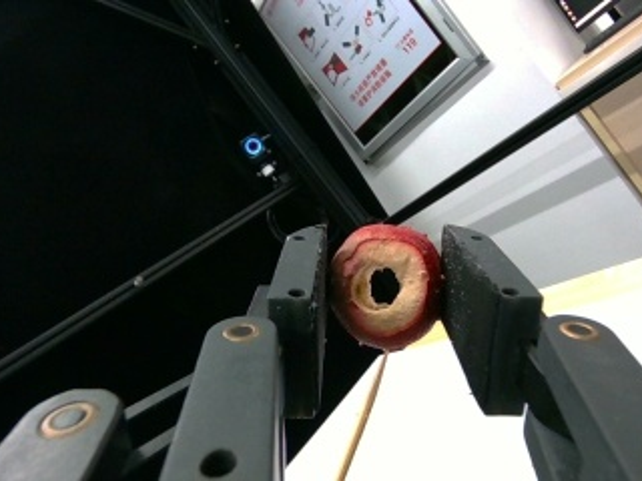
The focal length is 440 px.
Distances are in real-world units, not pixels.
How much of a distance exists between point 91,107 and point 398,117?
104.7cm

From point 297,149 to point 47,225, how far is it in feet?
2.702

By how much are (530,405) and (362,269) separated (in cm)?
4.9

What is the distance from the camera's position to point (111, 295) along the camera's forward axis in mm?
1255

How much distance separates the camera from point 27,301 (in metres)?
1.212

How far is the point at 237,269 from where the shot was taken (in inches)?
59.50

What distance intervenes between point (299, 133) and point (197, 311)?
74.3 centimetres

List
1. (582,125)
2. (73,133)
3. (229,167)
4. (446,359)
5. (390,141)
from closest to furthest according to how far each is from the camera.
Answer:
(446,359) → (582,125) → (73,133) → (229,167) → (390,141)

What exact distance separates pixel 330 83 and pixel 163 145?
28.18 inches

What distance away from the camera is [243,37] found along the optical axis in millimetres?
1736

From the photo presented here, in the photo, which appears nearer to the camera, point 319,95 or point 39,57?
point 39,57

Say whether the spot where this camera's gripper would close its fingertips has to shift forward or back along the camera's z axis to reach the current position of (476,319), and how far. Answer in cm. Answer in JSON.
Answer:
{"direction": "back", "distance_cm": 2.9}

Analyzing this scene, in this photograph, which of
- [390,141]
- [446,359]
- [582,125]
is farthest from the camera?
[390,141]

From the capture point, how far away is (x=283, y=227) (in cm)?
164.9

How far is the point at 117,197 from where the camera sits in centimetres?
139.0

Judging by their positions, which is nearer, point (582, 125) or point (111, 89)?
point (582, 125)

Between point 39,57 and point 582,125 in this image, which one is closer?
point 582,125

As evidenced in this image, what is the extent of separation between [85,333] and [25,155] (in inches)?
21.50

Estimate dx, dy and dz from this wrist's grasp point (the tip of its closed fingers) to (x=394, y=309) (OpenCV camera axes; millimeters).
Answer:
(1, 10, -6)

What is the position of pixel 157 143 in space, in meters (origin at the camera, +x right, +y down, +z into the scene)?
(-0.545, -0.327, 1.498)

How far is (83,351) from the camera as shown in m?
1.212

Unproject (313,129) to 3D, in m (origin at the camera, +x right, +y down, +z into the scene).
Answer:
(-0.025, -0.454, 1.780)

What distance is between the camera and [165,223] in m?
1.440

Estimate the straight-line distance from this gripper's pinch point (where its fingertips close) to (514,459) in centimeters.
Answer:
23.8

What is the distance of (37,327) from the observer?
1.205 m

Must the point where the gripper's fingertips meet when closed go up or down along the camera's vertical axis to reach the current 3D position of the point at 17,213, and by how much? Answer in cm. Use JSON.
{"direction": "up", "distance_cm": 8.2}

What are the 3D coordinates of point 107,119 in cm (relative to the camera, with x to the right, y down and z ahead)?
(-68.0, -38.9, 143.5)
